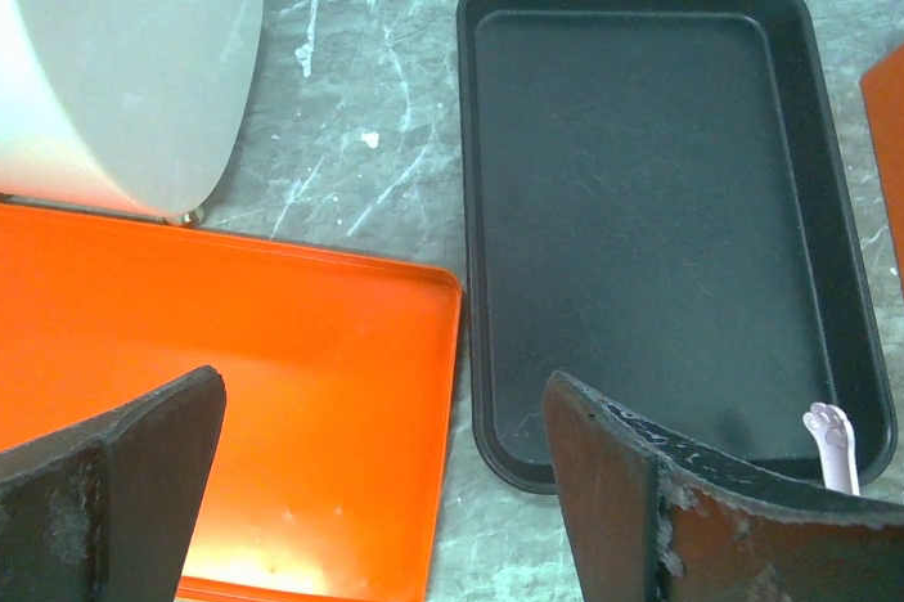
To hide the part of the orange tray located at (77, 305), which half of the photo should you cover, the right or left? Left.
To shove the orange tray located at (77, 305) toward the middle of the image, which side of it do you press on, right or left? Left.
